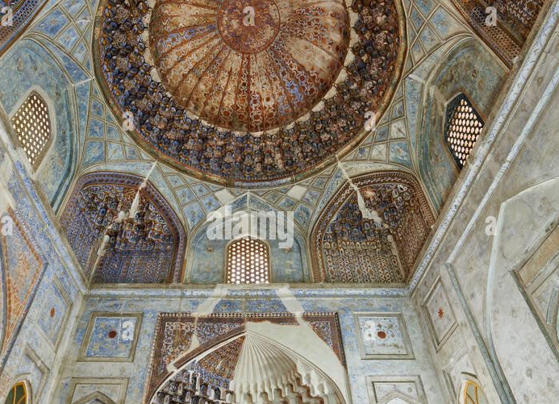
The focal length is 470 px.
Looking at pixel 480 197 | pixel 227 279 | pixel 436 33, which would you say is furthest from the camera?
pixel 227 279

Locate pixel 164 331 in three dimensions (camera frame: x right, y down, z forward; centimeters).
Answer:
(-238, 269, 923)

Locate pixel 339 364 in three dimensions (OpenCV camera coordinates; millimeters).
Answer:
(1141, 3162, 8764)

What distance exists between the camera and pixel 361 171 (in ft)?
35.8

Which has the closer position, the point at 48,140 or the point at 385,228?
the point at 48,140

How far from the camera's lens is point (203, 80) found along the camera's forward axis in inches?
454

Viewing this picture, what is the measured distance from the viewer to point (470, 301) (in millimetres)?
7602

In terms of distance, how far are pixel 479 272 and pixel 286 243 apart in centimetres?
480

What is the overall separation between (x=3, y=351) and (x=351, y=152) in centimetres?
795

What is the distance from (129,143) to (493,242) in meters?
7.46

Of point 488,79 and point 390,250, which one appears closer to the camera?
point 488,79

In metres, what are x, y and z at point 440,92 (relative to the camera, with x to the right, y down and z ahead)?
(2.95, -1.95, 9.23)

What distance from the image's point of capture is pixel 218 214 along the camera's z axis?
11.4 meters

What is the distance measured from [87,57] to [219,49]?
3298 mm

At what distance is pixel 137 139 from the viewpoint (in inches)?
415

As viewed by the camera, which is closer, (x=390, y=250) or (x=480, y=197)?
(x=480, y=197)

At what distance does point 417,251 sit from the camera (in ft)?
32.1

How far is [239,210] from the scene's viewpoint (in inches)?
457

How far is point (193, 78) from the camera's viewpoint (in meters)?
11.4

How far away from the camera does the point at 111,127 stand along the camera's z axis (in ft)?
33.0

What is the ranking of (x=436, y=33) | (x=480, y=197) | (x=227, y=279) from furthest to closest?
(x=227, y=279) → (x=436, y=33) → (x=480, y=197)

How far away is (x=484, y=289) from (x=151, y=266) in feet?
22.7

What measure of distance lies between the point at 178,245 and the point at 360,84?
17.8ft
